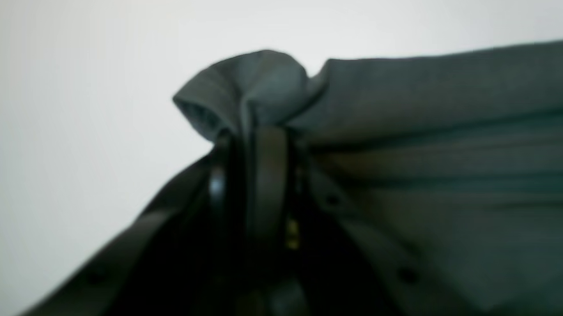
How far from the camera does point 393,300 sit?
6.0 centimetres

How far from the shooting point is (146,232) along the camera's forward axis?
2.88 inches

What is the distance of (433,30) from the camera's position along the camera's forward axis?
0.461ft

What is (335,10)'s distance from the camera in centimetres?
14.7

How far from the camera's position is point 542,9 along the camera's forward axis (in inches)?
5.31

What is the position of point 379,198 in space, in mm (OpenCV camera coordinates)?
(39, 16, 141)

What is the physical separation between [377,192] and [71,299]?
114 mm

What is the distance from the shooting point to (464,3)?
0.456 ft

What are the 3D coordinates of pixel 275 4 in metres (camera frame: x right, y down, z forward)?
(-0.003, -0.066, 0.152)

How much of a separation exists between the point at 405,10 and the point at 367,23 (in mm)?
15

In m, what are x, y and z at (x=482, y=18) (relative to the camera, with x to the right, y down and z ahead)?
(0.075, -0.052, 0.138)

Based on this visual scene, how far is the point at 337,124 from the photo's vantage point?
13.8 centimetres

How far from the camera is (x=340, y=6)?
0.147 metres

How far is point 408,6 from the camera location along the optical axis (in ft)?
0.468
